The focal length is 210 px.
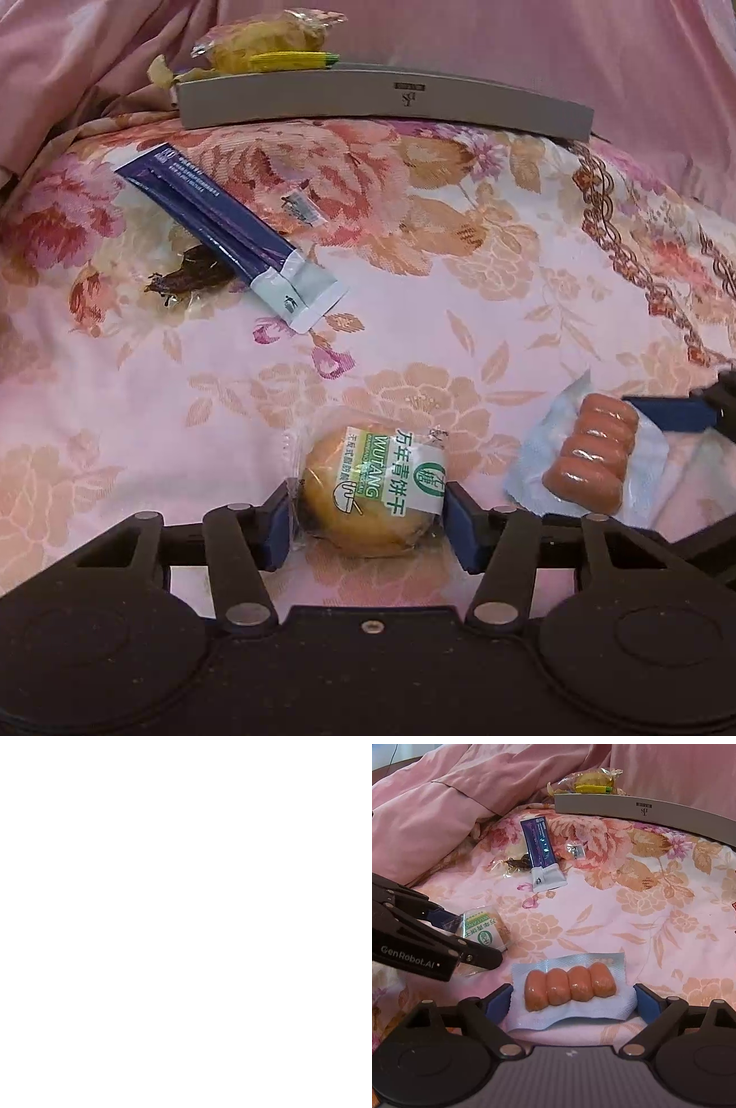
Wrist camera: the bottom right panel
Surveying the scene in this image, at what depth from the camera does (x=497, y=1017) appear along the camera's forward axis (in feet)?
0.329

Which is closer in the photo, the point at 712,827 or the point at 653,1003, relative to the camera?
the point at 653,1003

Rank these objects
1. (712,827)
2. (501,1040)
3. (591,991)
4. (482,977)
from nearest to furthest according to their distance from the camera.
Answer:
(501,1040), (591,991), (482,977), (712,827)

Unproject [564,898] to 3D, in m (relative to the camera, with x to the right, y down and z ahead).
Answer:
(0.012, -0.031, 0.239)

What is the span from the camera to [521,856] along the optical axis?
0.329 metres

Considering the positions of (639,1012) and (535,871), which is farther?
(535,871)

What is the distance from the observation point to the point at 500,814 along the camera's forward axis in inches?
15.36

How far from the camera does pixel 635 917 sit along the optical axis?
200 millimetres

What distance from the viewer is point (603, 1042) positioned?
0.106 meters

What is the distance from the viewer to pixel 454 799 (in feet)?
1.035

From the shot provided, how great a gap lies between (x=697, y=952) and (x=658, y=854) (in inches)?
5.93

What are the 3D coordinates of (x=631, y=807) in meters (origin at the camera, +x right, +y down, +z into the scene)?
(0.109, -0.177, 0.257)

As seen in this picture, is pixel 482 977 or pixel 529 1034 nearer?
pixel 529 1034

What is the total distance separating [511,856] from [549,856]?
87 millimetres

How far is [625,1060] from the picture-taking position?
0.048 meters

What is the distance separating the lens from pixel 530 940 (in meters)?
0.191

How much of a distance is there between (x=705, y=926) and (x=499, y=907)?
23.1 cm

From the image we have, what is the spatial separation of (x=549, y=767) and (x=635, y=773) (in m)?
0.213

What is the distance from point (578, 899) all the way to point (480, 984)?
13.9 cm

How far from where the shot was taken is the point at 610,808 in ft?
0.914

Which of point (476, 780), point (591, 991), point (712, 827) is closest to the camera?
point (591, 991)

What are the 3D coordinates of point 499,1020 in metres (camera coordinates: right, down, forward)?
(-0.030, 0.050, 0.103)

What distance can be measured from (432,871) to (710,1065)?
435 mm
